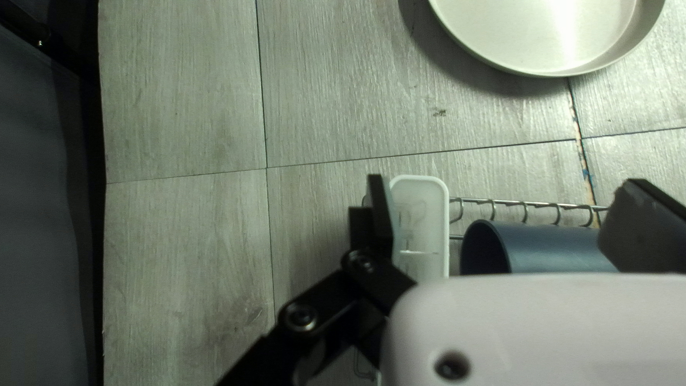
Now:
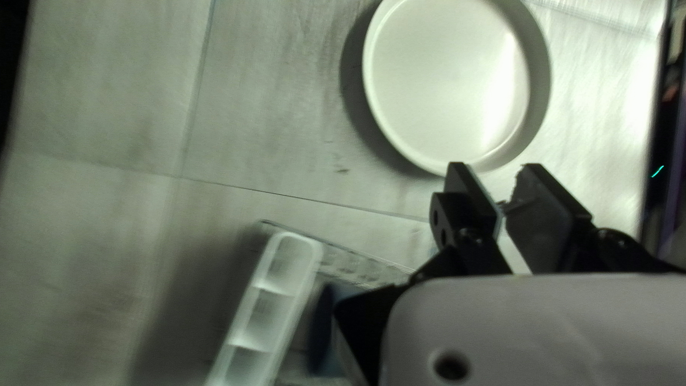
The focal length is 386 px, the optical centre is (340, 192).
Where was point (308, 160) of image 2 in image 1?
[397, 112]
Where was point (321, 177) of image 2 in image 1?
[416, 127]
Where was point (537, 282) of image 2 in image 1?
on the gripper
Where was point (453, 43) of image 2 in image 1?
out of view
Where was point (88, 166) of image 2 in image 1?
[178, 180]
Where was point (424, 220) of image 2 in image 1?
[559, 139]
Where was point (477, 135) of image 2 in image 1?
[587, 28]
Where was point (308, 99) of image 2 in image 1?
[378, 50]
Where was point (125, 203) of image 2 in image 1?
[221, 207]
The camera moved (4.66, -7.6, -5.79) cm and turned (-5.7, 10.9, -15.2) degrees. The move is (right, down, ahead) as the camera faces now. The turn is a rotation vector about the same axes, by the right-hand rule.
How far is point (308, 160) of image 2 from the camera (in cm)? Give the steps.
Match in image 1: (397, 112)
Lens distortion: small
With the camera's turn undone = (397, 112) rotated by (5.7, -10.9, 15.2) degrees = (349, 81)
Parallax in y = 81 − 160 = -79 px
Pixels from centre = 81 − 192 = -111 px
Depth = (focal length × move down − pixels from centre × move ahead) / parallax = (386 × (-7.6) − (-111) × (-5.79)) / (-79) = (-2933.6 − 642.69) / (-79) = -3576.29 / (-79) = 45.3 cm
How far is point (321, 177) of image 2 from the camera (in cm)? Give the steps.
Match in image 1: (416, 127)
Lens distortion: small
With the camera's turn undone = (416, 127) rotated by (5.7, -10.9, 15.2) degrees = (362, 102)
Parallax in y = 102 − 177 = -75 px
Pixels from centre = 102 − 192 = -90 px
Depth = (focal length × move down − pixels from centre × move ahead) / parallax = (386 × (-7.6) − (-90) × (-5.79)) / (-75) = (-2933.6 − 521.1) / (-75) = -3454.7 / (-75) = 46.1 cm
